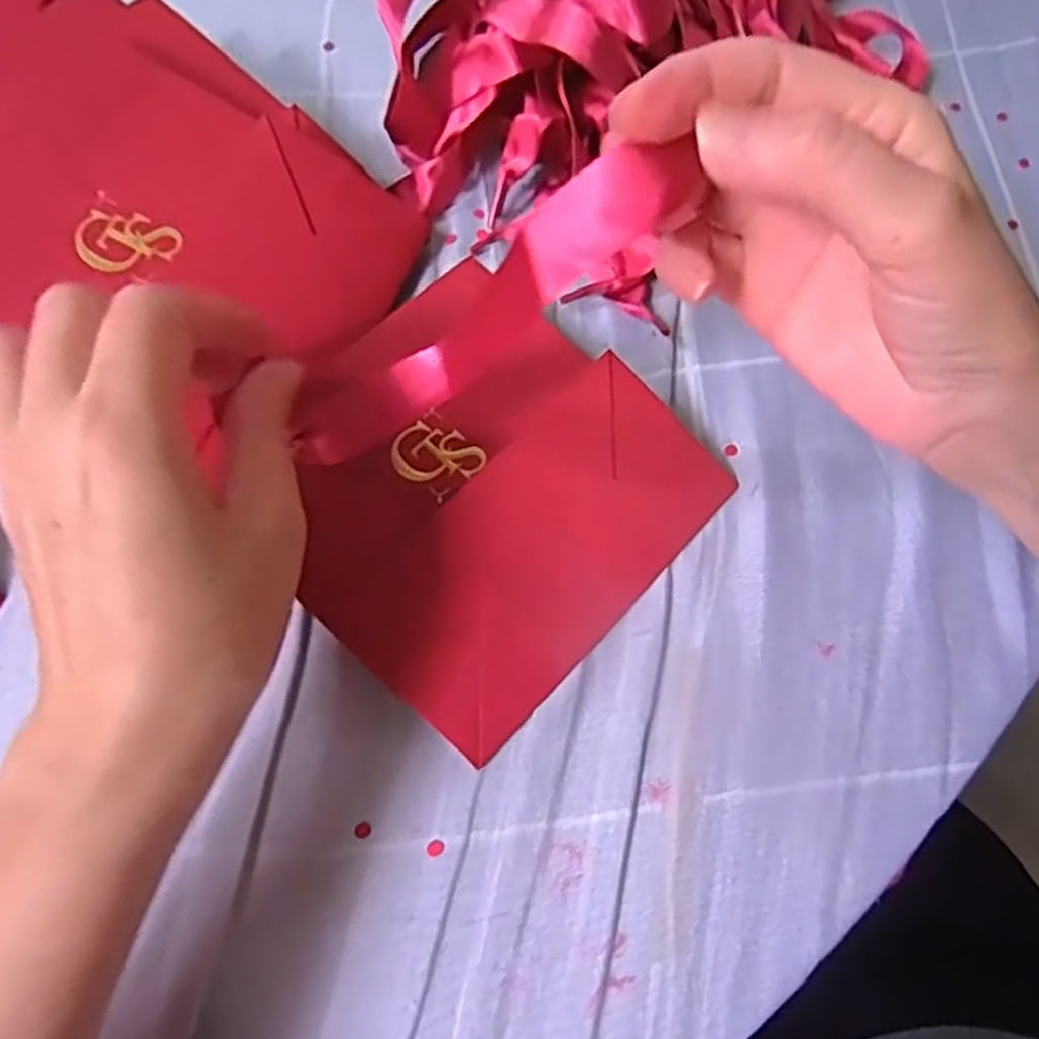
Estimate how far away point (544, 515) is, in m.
0.258
